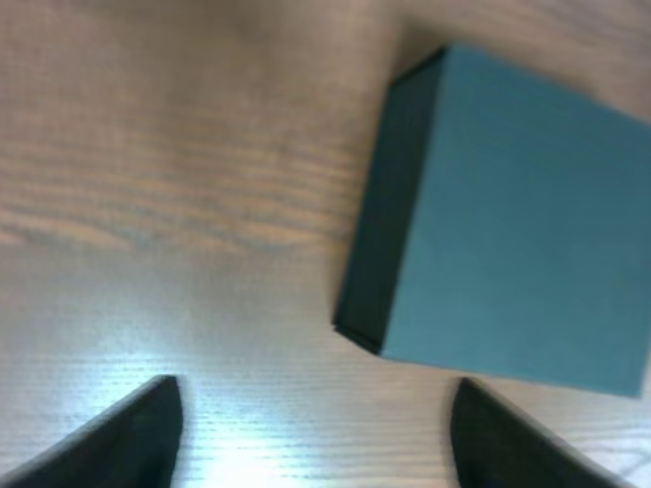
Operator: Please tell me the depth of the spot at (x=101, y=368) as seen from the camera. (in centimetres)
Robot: Approx. 26.9 centimeters
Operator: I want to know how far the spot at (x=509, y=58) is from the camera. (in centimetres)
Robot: Approx. 35.6 centimeters
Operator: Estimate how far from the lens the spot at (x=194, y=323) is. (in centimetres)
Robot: Approx. 28.6 centimeters
